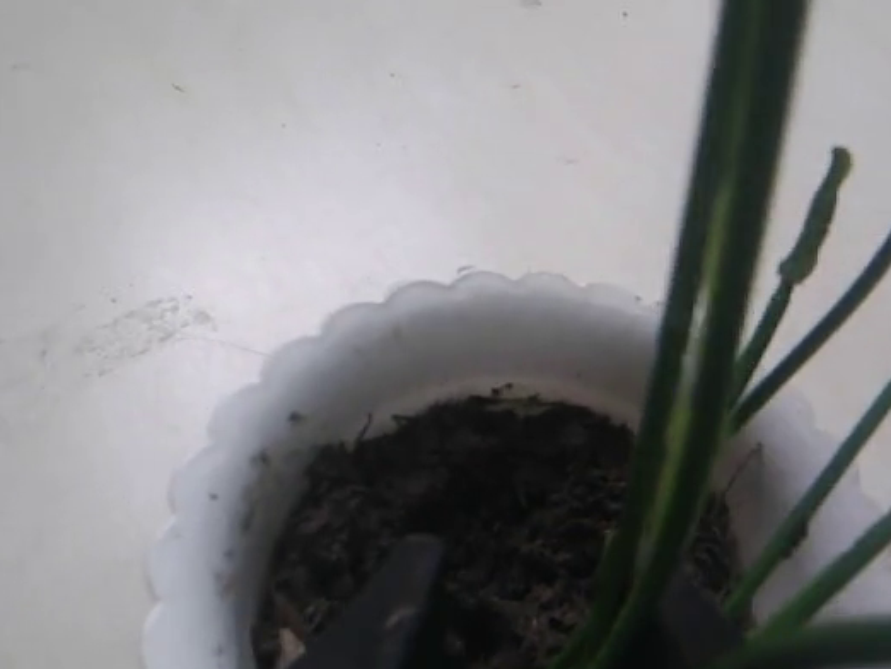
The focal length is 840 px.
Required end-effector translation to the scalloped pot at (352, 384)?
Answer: 30 mm left, 19 mm up and 34 mm forward, relative to the hand.
